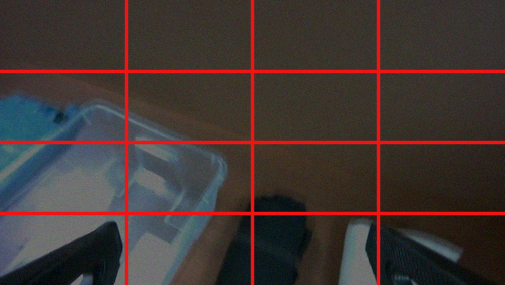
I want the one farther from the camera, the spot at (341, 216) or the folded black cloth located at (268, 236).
The spot at (341, 216)
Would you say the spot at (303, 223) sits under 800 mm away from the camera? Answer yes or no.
Yes
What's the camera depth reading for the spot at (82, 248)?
Approx. 72 mm
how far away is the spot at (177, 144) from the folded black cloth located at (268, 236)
Approx. 212 mm
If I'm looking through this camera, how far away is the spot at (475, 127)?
Approx. 367 mm
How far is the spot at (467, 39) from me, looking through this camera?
Approx. 288 mm
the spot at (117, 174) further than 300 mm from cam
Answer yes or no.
Yes
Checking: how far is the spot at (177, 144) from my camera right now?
Approx. 424 mm
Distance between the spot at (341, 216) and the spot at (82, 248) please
Approx. 512 mm
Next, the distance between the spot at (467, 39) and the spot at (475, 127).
Approx. 146 mm
